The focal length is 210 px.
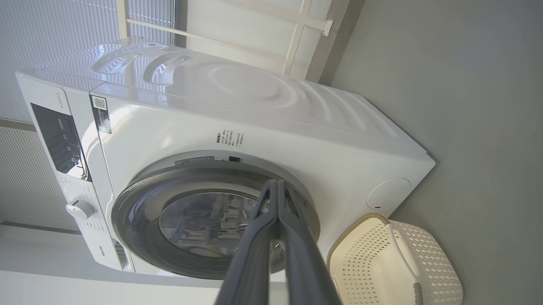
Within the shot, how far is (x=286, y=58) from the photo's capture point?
38.24 inches

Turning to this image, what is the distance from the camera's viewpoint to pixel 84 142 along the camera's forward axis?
345 millimetres

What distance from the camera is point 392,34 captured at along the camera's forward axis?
626 millimetres

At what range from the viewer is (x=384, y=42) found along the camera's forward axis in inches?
25.95

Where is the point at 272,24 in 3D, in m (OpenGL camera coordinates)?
(0.010, 0.562, -0.912)

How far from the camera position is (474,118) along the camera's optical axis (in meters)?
0.371

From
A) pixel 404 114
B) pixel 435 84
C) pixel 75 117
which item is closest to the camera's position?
pixel 75 117

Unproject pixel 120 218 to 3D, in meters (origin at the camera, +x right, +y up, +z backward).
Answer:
(-0.282, -0.128, -0.382)

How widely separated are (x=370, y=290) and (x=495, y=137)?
0.452m

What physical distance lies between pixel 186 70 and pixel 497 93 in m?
0.597

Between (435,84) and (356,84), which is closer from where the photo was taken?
(435,84)

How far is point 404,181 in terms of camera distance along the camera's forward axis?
0.438 metres

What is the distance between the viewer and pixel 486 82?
0.356 meters

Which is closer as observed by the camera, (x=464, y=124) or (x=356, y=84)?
(x=464, y=124)

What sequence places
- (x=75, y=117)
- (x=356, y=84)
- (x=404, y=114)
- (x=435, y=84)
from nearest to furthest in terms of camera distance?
(x=75, y=117)
(x=435, y=84)
(x=404, y=114)
(x=356, y=84)

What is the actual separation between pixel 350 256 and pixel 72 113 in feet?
2.217

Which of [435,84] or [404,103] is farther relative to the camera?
[404,103]

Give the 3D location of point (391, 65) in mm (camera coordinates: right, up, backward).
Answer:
(363, 254, -611)

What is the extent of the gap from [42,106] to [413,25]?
32.70 inches

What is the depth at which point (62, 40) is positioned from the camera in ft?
3.032

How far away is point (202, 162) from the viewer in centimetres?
34.1

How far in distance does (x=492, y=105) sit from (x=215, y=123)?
47.8 cm

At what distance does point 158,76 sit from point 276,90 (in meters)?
0.254
